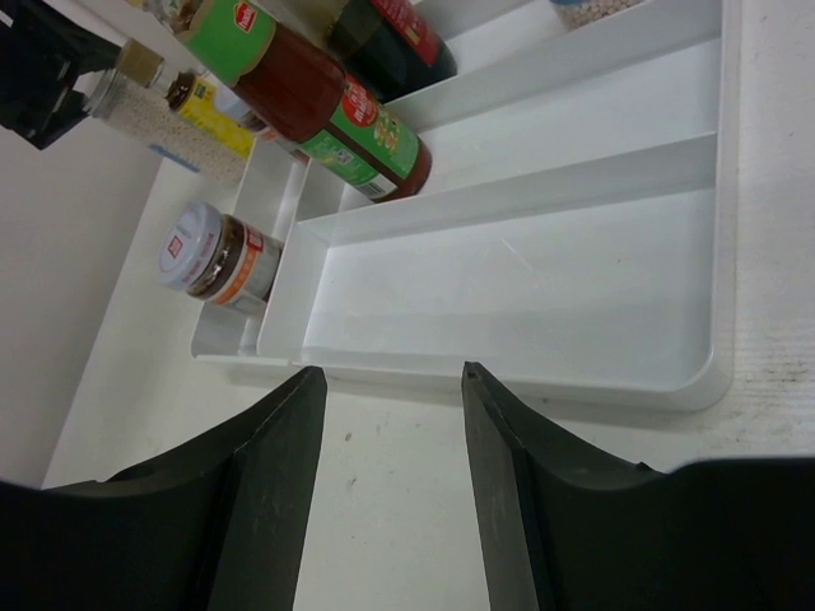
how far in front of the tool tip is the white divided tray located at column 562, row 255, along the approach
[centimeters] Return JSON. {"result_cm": 10.0}
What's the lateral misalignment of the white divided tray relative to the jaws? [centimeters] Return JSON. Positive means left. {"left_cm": -8.2}
